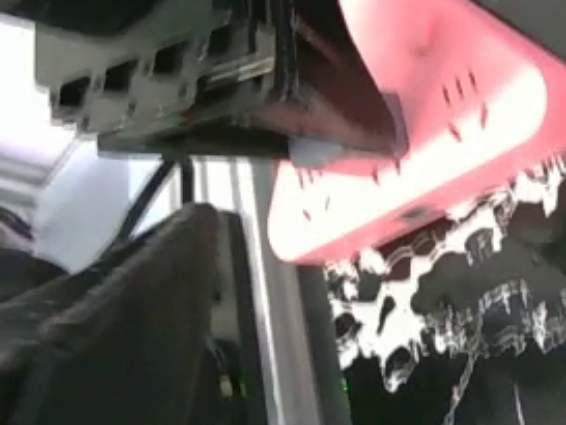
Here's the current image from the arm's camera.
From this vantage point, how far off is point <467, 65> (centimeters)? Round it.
Looks like 27 centimeters.
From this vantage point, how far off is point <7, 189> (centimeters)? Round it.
Looks like 70 centimeters.
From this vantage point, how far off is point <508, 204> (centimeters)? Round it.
Looks like 29 centimeters.
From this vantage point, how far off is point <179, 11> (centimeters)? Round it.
Looks like 20 centimeters.
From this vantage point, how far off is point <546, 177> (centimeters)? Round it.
Looks like 28 centimeters.
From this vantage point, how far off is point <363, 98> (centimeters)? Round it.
Looks like 26 centimeters.
